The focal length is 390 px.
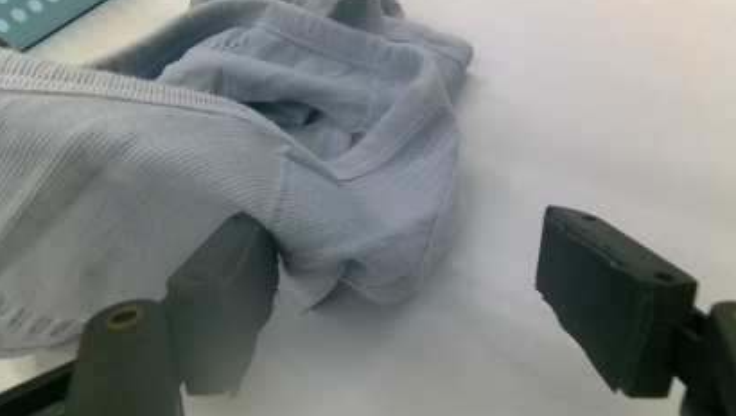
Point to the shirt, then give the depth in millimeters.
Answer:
(264, 160), 90 millimeters

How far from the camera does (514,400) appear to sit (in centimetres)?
12.4

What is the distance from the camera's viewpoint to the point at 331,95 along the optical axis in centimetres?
17.5

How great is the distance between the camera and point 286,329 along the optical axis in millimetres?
152

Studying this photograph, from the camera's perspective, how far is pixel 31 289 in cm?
9.6

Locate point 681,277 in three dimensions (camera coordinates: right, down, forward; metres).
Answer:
(0.053, 0.012, 0.064)

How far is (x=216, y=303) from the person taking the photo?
6.5 cm

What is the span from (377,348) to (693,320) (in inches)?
3.84

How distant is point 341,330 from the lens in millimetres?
147

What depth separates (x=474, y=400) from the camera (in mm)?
126

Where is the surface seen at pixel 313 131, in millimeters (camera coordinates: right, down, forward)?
(-26, -36, 184)

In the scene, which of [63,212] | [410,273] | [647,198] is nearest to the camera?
[63,212]

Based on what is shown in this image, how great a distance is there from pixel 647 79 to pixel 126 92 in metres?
0.215

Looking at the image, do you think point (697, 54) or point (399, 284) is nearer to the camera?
point (399, 284)

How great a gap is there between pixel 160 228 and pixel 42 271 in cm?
3.1

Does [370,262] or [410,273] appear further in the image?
[410,273]

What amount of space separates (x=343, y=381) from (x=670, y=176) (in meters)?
0.151

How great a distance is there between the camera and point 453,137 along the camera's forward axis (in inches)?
5.99
